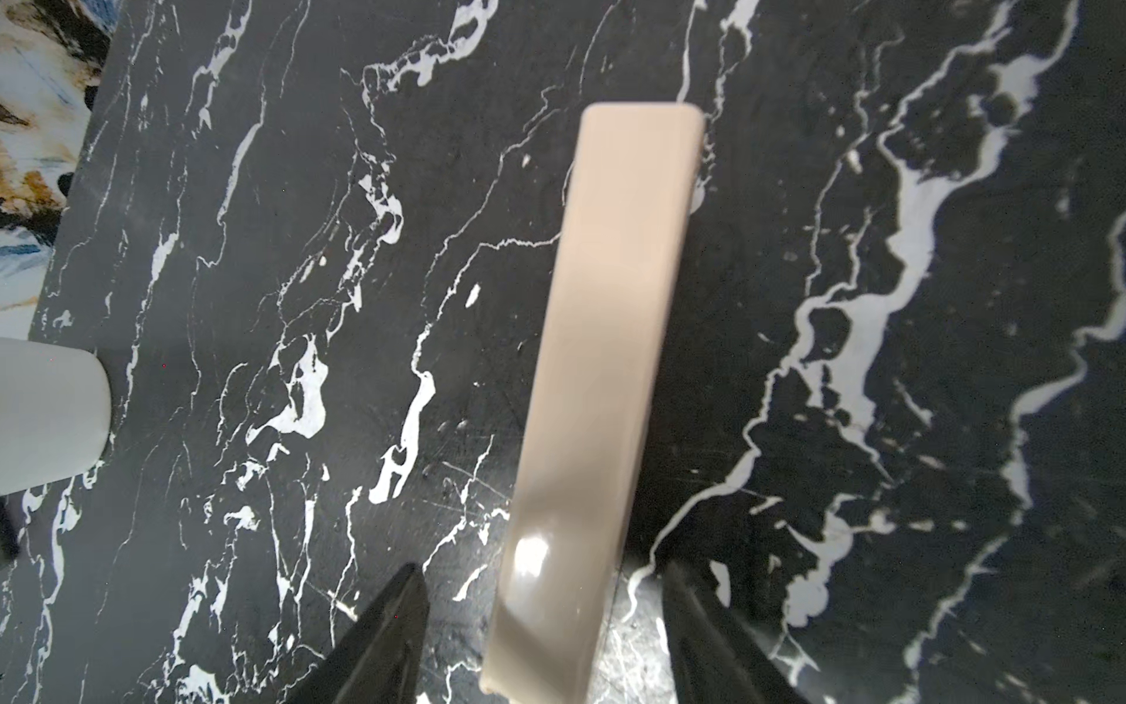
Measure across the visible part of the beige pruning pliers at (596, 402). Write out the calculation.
Actual size ≈ 2.7 cm
Edges: (532, 390), (649, 413)
Apparent size = √((649 − 532)² + (413 − 390)²) = 119 px
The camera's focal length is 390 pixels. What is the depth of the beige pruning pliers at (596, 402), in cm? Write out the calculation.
Depth = focal length × actual size ÷ apparent size = 390 × 2.7 ÷ 119 = 8.8 cm
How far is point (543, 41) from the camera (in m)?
0.132
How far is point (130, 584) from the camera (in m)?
0.199
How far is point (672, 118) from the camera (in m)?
0.082
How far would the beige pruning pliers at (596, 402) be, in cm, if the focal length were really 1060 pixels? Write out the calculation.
Depth = focal length × actual size ÷ apparent size = 1060 × 2.7 ÷ 119 = 24.1 cm
